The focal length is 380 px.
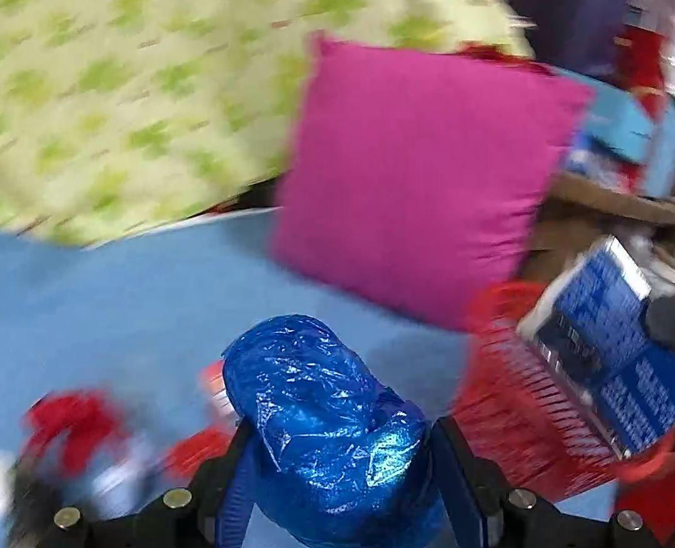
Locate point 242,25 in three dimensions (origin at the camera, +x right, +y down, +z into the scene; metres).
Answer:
(-0.209, -0.565, 0.708)

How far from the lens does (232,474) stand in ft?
0.263

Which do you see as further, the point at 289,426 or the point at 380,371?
the point at 380,371

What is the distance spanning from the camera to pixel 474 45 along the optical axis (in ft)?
1.642

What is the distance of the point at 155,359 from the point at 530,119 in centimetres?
50.8

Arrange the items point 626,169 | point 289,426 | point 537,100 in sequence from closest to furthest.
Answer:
point 289,426, point 537,100, point 626,169

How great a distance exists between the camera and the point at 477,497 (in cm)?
7.0

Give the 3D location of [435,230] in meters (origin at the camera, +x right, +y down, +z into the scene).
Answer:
(0.113, -0.052, 0.433)

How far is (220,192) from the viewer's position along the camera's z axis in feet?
2.879

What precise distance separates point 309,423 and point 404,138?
1.325 feet

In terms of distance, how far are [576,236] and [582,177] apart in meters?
0.138

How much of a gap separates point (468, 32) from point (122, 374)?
0.717 meters

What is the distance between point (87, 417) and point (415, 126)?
0.464m

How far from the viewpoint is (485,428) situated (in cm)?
27.1

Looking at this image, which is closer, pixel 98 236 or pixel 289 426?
pixel 289 426

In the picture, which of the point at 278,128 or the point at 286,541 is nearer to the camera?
the point at 286,541

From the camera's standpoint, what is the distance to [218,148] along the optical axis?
2.869 ft

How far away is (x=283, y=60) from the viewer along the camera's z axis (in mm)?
714

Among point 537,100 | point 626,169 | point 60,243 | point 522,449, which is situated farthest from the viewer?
point 626,169

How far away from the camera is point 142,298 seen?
49.6 cm

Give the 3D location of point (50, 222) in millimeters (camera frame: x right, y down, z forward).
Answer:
(-608, -135, 646)

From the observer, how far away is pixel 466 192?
411mm

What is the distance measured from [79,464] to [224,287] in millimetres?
331
